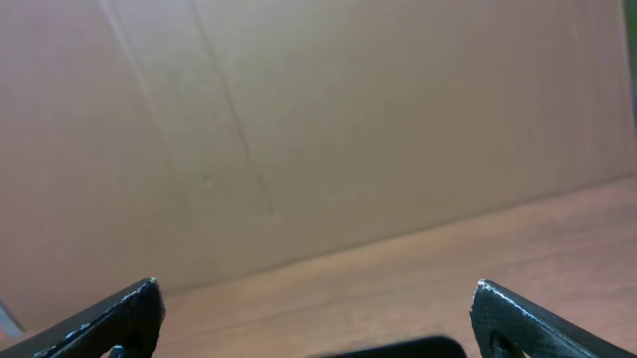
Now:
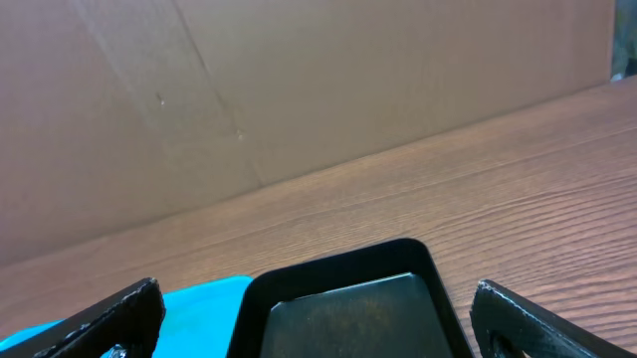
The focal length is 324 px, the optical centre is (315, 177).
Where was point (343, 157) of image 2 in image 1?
[373, 238]
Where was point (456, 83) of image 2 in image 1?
[482, 172]
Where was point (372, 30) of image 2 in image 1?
[402, 125]
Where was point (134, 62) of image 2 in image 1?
[189, 147]
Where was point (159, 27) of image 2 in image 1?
[214, 119]
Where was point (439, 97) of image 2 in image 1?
[466, 185]
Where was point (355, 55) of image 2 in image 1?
[386, 145]
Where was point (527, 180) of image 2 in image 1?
[560, 277]
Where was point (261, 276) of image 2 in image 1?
out of view
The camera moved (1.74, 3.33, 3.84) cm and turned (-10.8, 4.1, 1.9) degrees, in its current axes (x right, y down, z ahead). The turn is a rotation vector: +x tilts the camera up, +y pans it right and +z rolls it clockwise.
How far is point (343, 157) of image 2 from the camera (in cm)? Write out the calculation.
Same point in image 1: (373, 238)
Lens distortion: small
Corrected for the turn = (373, 238) rotated by (10.8, -4.1, -1.9) degrees = (349, 174)
Disparity in y = 174 - 157 = 17 px
Pixels from centre = 174 - 177 = -3 px
Depth = (focal length * move down - pixels from centre * move ahead) / disparity = (324 * 3.33 - (-3) * 3.84) / 17 = (1078.92 - (-11.52)) / 17 = 1090.44 / 17 = 64.1 cm
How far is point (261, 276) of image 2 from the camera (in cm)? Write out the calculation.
Same point in image 1: out of view, so can't triangulate
Estimated depth ~ 34.1 cm
